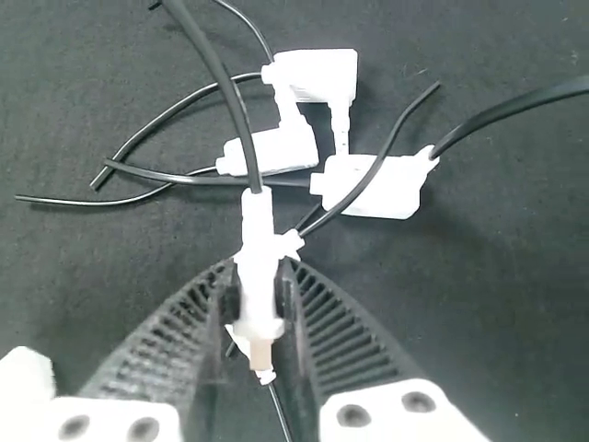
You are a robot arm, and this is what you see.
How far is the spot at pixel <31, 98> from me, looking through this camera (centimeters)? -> Depth: 28.5 centimeters.
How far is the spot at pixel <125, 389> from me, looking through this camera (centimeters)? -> Depth: 8.1 centimeters.
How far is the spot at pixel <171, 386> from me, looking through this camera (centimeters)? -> Depth: 8.3 centimeters.
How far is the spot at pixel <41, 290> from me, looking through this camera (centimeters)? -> Depth: 23.8 centimeters.
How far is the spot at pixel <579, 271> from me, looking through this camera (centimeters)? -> Depth: 20.2 centimeters.
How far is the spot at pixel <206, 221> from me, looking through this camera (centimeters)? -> Depth: 23.8 centimeters.
